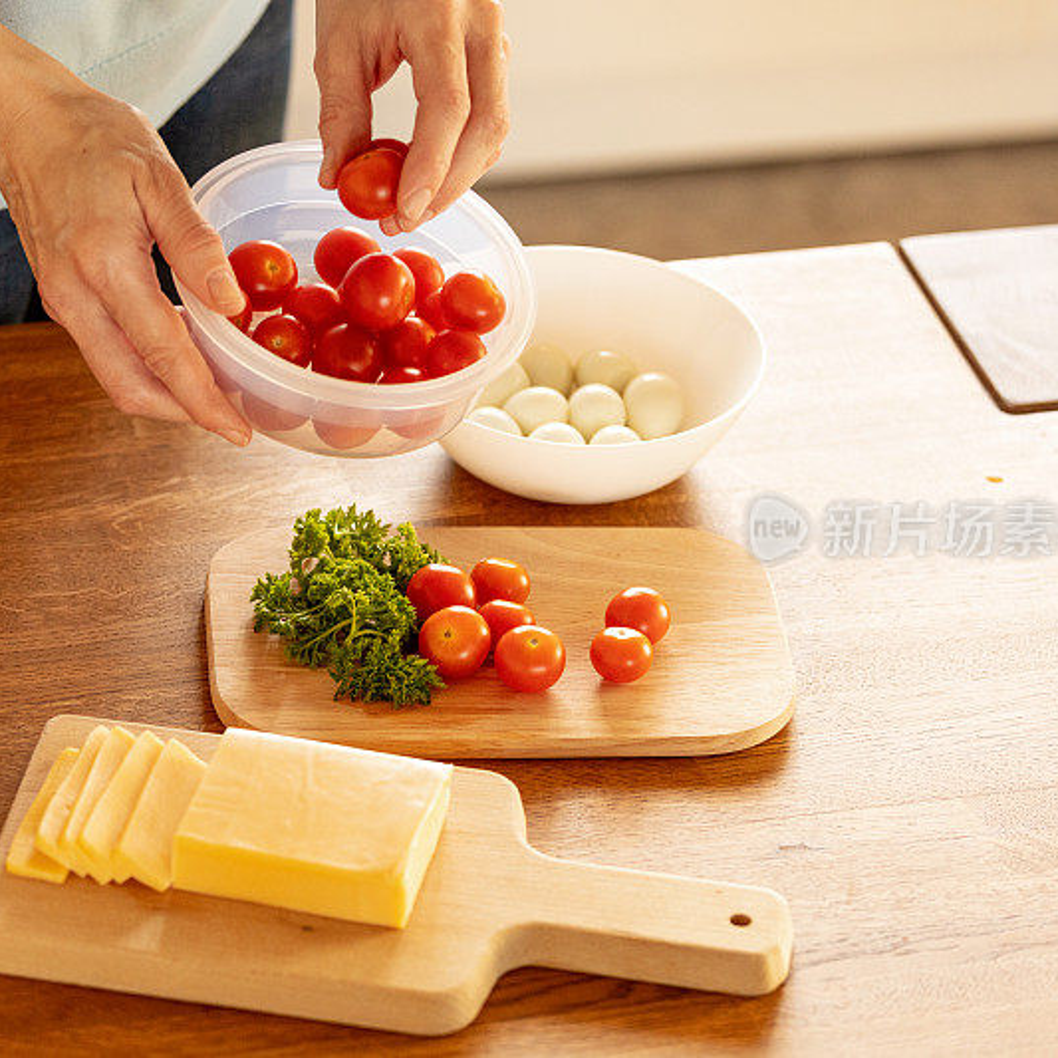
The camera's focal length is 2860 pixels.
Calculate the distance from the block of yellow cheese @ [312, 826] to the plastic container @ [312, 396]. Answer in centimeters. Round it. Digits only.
19
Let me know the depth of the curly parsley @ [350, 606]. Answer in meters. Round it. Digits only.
1.28
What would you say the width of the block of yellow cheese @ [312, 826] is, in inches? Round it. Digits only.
3
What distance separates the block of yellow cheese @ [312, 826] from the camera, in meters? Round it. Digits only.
1.14
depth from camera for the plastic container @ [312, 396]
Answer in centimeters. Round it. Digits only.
123
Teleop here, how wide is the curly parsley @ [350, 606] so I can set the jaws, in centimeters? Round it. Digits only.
9
